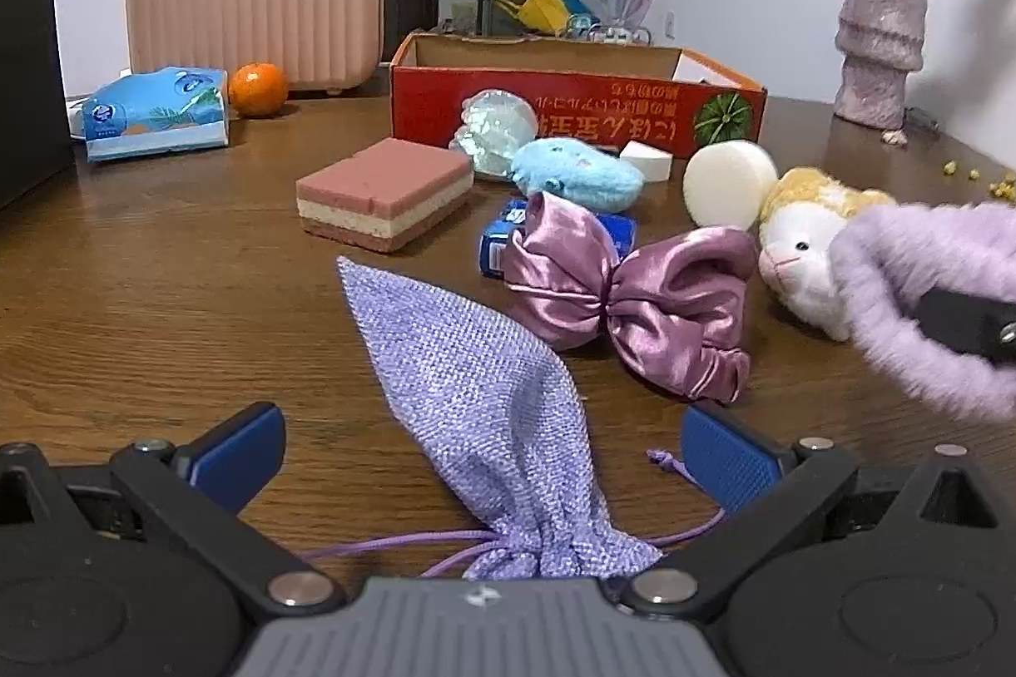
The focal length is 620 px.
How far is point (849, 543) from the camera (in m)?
0.061
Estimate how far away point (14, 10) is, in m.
0.368
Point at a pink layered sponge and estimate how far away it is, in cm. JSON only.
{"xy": [385, 193], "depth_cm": 34.5}
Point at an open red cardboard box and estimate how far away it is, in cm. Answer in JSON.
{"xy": [572, 106], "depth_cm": 50.4}
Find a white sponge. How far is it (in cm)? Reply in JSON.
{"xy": [731, 180], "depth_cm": 36.7}
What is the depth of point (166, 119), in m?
0.482
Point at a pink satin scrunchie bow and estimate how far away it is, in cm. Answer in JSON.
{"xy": [622, 305], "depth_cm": 25.1}
